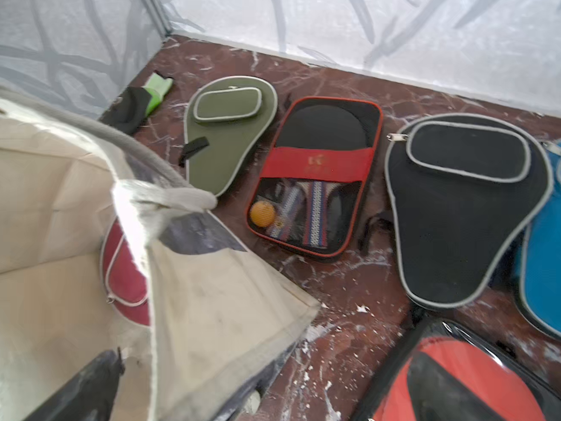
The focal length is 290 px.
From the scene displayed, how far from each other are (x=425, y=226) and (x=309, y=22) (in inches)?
17.55

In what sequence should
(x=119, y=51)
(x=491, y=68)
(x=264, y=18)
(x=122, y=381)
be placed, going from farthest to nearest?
(x=119, y=51), (x=264, y=18), (x=491, y=68), (x=122, y=381)

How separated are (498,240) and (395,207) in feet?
0.399

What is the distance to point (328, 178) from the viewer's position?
0.459 m

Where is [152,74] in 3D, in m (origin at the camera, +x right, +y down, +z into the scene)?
(-0.324, -0.319, 0.690)

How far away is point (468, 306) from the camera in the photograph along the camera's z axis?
0.390 m

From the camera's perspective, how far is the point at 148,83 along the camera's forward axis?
2.233 feet

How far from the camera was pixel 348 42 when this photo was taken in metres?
0.580

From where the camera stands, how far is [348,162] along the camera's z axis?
18.30 inches

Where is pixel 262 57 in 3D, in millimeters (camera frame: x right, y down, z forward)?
(-43, -333, 657)

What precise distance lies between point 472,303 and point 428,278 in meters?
0.068

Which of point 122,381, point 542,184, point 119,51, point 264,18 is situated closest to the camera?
point 122,381

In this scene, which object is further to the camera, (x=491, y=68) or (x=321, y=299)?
(x=491, y=68)

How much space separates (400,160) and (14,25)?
2.557 ft

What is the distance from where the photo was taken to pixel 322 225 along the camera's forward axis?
427 millimetres

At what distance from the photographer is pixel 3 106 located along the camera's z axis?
196mm

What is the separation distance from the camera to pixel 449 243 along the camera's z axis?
38.8 cm

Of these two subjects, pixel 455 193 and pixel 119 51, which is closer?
pixel 455 193

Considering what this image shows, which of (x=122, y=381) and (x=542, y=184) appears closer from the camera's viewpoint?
(x=122, y=381)

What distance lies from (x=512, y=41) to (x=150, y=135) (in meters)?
0.667

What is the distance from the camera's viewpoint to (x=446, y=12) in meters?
0.463

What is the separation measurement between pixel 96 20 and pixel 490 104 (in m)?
0.858

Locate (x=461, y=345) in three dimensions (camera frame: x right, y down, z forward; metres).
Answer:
(0.207, 0.143, 0.351)
